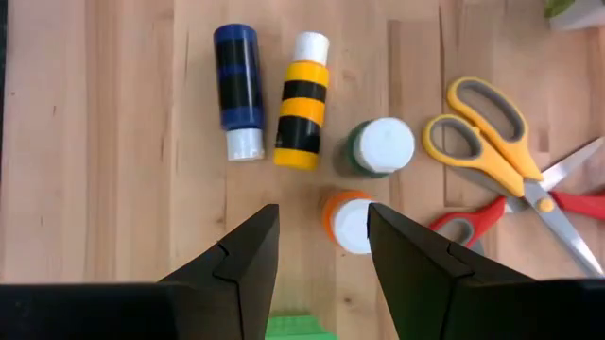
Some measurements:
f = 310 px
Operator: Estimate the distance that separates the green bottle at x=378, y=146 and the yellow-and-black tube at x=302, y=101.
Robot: Looks like 86 mm.
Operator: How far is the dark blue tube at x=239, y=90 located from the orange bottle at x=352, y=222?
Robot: Looks like 129 mm.
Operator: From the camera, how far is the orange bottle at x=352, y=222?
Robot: That's 150 mm.
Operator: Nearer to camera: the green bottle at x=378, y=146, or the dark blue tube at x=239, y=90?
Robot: It's the green bottle.
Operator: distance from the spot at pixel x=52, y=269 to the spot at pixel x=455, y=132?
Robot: About 345 mm apart.
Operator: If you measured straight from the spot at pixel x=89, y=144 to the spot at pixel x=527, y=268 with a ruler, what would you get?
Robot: Roughly 369 mm in a straight line.
